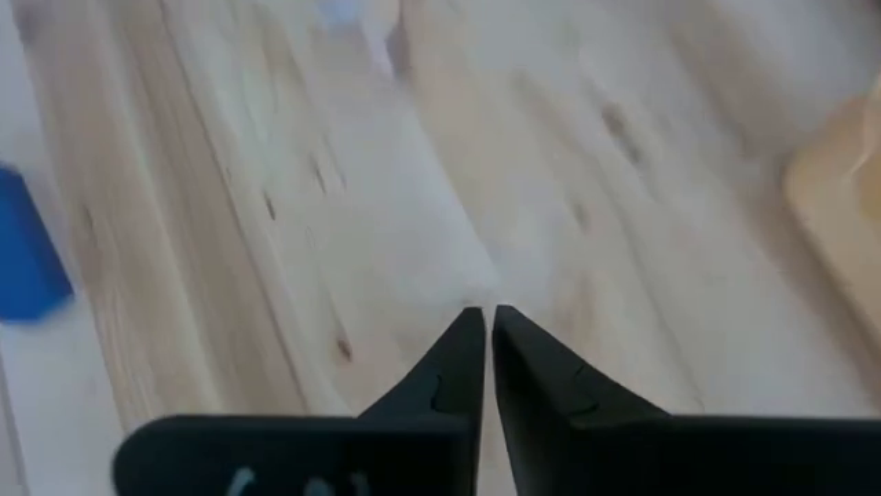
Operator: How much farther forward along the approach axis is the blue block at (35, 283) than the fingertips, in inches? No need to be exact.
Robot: 4 in more.
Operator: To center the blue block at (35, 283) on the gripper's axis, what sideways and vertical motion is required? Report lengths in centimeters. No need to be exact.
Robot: It's 20 cm to the left and 3 cm down.
